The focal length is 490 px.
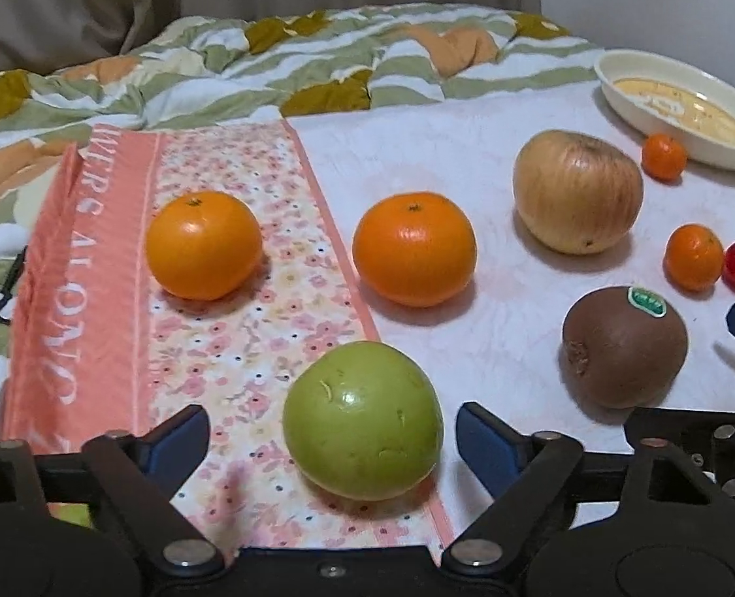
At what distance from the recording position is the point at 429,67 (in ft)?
2.639

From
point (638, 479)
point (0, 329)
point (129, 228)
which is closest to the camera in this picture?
point (638, 479)

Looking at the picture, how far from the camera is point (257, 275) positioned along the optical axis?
252 millimetres

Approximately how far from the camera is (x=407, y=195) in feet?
0.733

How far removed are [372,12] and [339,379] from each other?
1258mm

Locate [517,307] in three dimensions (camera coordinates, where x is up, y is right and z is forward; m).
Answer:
(-0.005, 0.074, 0.232)

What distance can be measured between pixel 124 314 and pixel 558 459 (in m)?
0.223

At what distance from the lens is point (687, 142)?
0.302 m

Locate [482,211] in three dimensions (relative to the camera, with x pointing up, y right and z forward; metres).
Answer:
(0.052, 0.069, 0.283)

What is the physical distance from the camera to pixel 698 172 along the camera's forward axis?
1.044ft

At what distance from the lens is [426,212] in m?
0.215

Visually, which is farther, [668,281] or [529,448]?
[668,281]

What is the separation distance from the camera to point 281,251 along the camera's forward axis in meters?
0.264

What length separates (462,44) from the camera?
2.965ft

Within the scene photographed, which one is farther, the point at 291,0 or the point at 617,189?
the point at 291,0

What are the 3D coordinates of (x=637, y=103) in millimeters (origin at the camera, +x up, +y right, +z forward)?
(152, 215, 320)

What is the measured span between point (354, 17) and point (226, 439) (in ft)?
3.768

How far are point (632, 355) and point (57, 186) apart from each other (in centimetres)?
35.2

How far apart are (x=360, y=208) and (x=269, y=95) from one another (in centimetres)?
59.3

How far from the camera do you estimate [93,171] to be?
32.5cm

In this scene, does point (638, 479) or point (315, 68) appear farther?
point (315, 68)

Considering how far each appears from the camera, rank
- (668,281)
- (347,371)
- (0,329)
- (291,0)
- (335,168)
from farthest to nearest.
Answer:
(291,0) > (0,329) > (335,168) > (668,281) > (347,371)

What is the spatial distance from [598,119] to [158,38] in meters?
1.142
